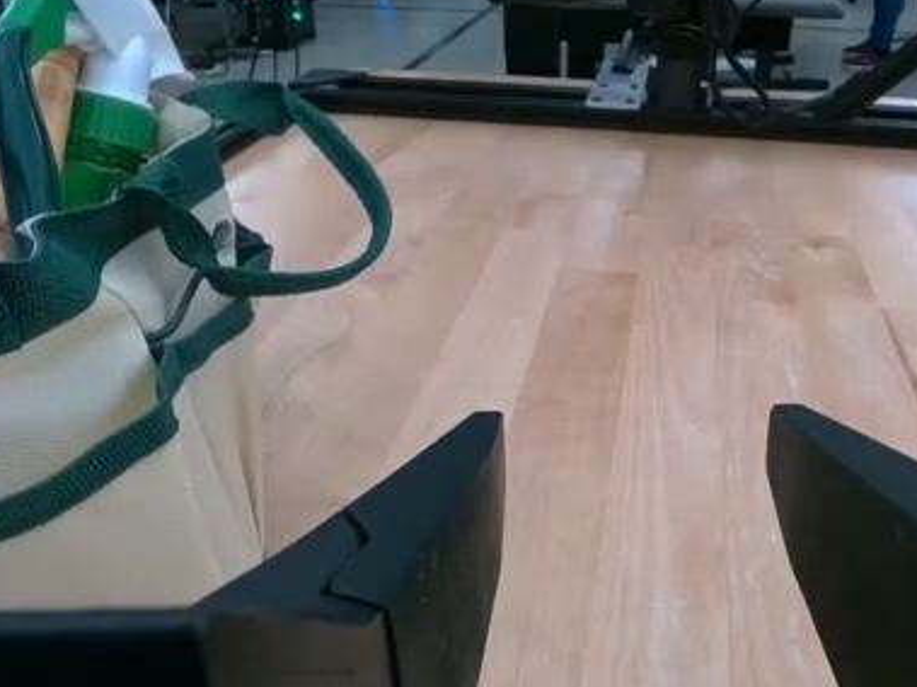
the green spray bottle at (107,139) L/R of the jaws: left
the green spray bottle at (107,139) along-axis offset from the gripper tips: 18.2cm
